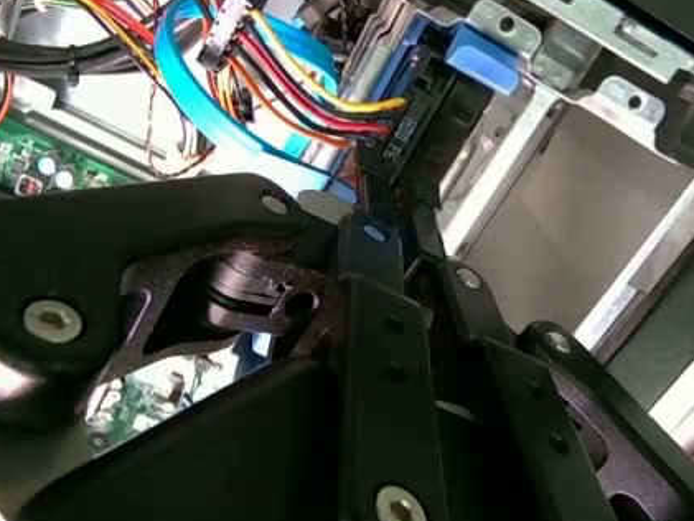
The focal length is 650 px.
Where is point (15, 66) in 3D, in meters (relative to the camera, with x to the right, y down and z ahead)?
(-0.121, -0.071, 0.235)

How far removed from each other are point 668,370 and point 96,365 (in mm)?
145

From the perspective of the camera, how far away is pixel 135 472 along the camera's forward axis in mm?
64

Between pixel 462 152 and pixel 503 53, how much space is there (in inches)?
1.07

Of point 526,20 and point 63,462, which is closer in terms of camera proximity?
point 63,462

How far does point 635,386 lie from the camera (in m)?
0.166

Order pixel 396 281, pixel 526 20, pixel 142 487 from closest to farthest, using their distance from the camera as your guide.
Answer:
pixel 142 487 < pixel 396 281 < pixel 526 20

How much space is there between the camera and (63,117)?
12.04 inches

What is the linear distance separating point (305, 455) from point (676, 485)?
0.055 m

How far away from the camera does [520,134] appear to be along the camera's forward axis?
0.161 meters

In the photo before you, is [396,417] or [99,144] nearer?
[396,417]

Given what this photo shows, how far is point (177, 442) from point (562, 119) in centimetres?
26.4

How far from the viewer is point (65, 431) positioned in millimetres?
71

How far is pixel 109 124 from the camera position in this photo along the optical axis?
0.307m

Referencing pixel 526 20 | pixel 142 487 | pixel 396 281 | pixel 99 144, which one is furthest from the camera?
pixel 99 144

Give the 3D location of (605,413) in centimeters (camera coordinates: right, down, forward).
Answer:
(4.2, 2.5, 10.6)

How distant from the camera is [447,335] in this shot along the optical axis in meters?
0.112

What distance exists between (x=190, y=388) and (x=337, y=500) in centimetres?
31.2

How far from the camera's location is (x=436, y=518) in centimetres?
6.6

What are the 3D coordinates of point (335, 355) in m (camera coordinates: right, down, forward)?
(-0.002, 0.013, 0.087)

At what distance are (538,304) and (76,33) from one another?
0.232 m

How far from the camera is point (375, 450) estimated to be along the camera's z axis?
2.76 inches
